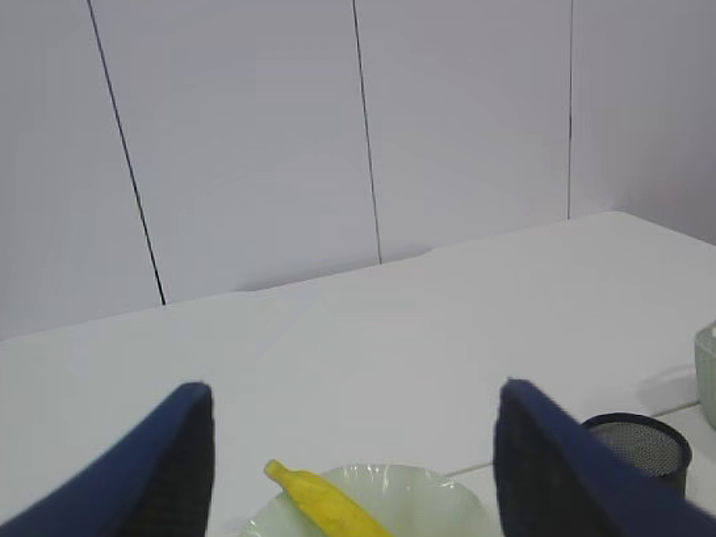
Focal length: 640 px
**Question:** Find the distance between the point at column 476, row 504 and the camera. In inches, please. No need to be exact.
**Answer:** 21 inches

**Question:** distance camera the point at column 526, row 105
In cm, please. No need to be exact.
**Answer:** 116 centimeters

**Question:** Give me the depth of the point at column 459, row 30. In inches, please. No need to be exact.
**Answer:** 42 inches

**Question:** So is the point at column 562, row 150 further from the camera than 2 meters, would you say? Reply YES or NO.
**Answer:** NO

